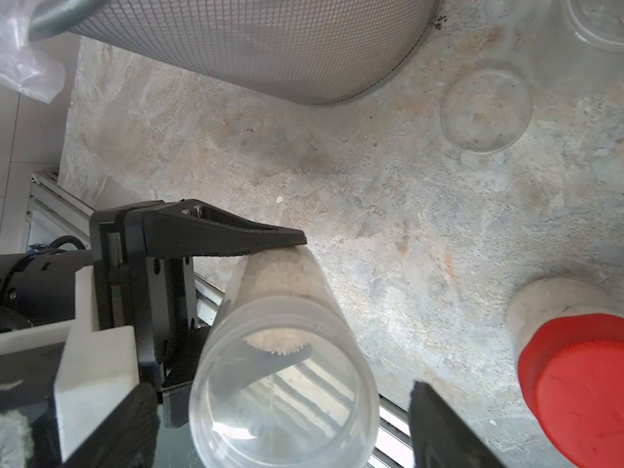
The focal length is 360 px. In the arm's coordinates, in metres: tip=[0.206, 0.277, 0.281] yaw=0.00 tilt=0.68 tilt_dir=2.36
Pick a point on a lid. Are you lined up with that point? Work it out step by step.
Lid: at (615, 397)
Where the gripper would land, going straight down: (299, 379)
Error right in the picture ≈ 0.102 m
Error up in the picture ≈ -0.037 m
Picture right, in the arm's axes = (cos(yaw), sin(yaw)) = (cos(0.00), sin(0.00)) = (1.000, 0.000)
Picture up, in the arm's axes = (-sin(yaw), cos(yaw)) = (0.000, 1.000)
Move = error right * picture right + error up * picture up = 0.102 * (1.000, 0.000) + (-0.037) * (0.000, 1.000) = (0.102, -0.037) m
New position = tip + move = (0.206, 0.277) + (0.102, -0.037) = (0.308, 0.240) m
Distance to move = sqrt(0.102^2 + (-0.037)^2) = 0.109 m
Lined up (within 0.02 m)? 0.109 >= 0.02, so no
